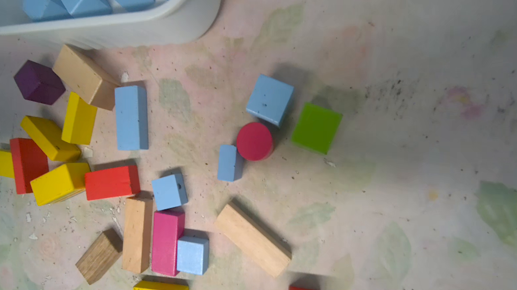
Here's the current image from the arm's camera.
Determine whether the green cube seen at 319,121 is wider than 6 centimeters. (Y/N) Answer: N
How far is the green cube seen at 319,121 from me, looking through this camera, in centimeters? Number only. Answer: 16.9
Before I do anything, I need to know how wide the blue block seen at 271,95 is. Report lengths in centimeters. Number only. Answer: 3.0
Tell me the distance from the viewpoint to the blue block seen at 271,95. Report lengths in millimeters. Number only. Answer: 178
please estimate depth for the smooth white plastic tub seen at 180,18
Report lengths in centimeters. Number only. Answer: 17.3
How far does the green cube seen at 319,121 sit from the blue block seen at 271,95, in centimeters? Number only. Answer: 4.2
